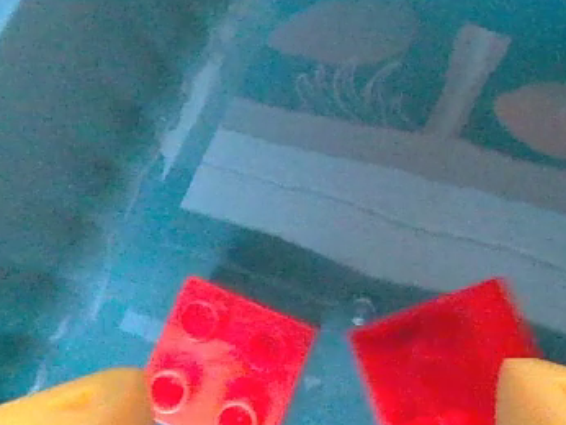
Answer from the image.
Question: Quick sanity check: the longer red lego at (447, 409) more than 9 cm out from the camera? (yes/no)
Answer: Yes.

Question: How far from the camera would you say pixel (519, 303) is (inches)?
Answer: About 6.2 in.

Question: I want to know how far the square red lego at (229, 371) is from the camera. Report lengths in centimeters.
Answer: It's about 14.3 cm away.

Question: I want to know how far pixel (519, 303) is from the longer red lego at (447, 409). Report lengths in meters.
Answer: Roughly 0.041 m in a straight line.

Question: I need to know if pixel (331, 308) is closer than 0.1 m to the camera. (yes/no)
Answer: No.

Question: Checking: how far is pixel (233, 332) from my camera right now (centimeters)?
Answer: Maybe 14.5 cm.

